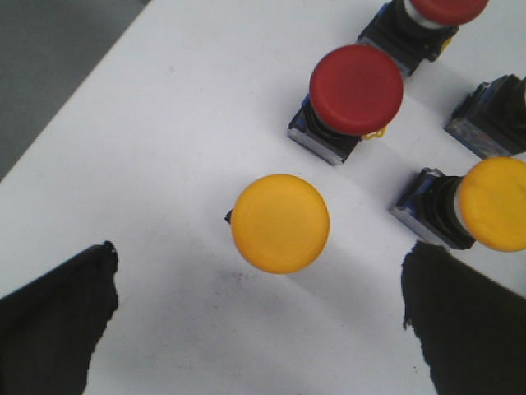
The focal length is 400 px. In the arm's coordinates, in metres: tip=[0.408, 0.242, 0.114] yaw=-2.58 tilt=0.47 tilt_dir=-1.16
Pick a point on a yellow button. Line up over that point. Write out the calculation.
Yellow button: pixel (281, 223)
Going straight down, the gripper lands at: (241, 259)
Offset right in the picture ~ 0.011 m
Offset up in the picture ~ 0.021 m
Picture right, in the arm's axes = (cos(yaw), sin(yaw)) = (cos(-2.58), sin(-2.58)) = (-0.846, -0.533)
Picture up, in the arm's axes = (-sin(yaw), cos(yaw)) = (0.533, -0.846)
Move = offset right * picture right + offset up * picture up = 0.011 * (-0.846, -0.533) + 0.021 * (0.533, -0.846) = (0.002, -0.024) m
Target = tip + move = (0.408, 0.242) + (0.002, -0.024) = (0.410, 0.218) m
Distance to move = sqrt(0.002**2 + (-0.024)**2) = 0.024 m
Lined up before the move (within 0.02 m)? 0.024 >= 0.02, so no
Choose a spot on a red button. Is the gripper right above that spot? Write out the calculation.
Red button: pixel (356, 89)
Going straight down, the gripper lands at: (241, 259)
Offset right in the picture ~ 0.039 m
Offset up in the picture ~ 0.076 m
Picture right, in the arm's axes = (cos(yaw), sin(yaw)) = (cos(-2.58), sin(-2.58)) = (-0.846, -0.533)
Picture up, in the arm's axes = (-sin(yaw), cos(yaw)) = (0.533, -0.846)
Move = offset right * picture right + offset up * picture up = 0.039 * (-0.846, -0.533) + 0.076 * (0.533, -0.846) = (0.008, -0.085) m
Target = tip + move = (0.408, 0.242) + (0.008, -0.085) = (0.416, 0.157) m
Distance to move = sqrt(0.008**2 + (-0.085)**2) = 0.085 m
Lined up (within 0.02 m)? 0.085 >= 0.02, so no
